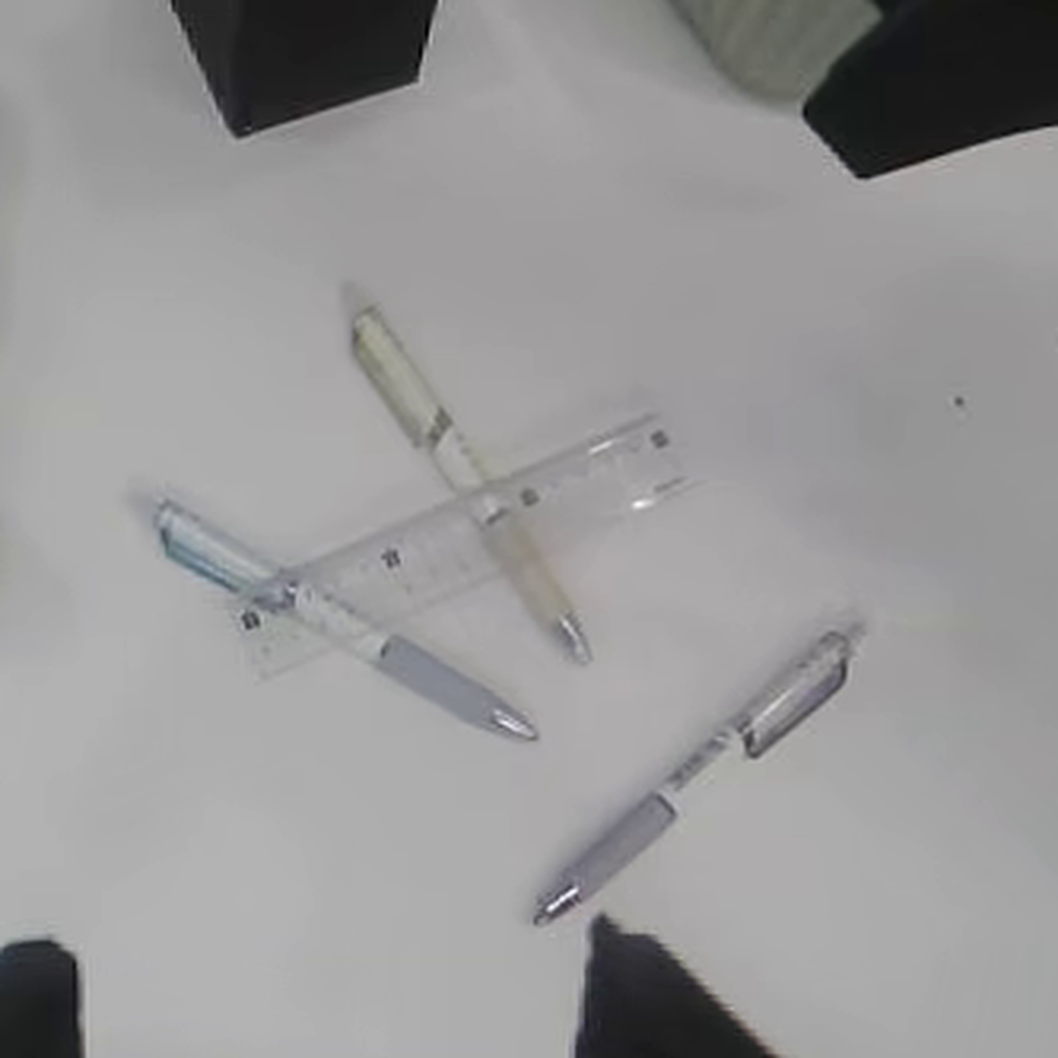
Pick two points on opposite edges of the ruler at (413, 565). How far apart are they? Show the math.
True size ≈ 16.0 cm
Endpoints: (243, 641), (676, 450)
Size in the image = √((676 − 243)² + (641 − 450)²) = 473 px
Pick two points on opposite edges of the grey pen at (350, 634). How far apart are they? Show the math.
True size ≈ 13.7 cm
Endpoints: (153, 519), (528, 739)
Size in the image = √((528 − 153)² + (739 − 519)²) = 435 px
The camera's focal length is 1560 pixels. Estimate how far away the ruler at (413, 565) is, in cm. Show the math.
Depth = focal length × true size / size in the image = 1560 × 16.0 / 473 = 52.8 cm
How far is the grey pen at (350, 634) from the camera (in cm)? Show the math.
Depth = focal length × true size / size in the image = 1560 × 13.7 / 435 = 49.1 cm
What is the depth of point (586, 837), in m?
0.485
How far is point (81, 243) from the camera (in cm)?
52.5
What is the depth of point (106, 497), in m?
0.501
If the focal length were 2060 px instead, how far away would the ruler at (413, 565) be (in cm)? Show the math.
Depth = focal length × true size / size in the image = 2060 × 16.0 / 473 = 69.7 cm
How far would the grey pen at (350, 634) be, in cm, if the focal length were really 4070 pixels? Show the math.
Depth = focal length × true size / size in the image = 4070 × 13.7 / 435 = 128.2 cm
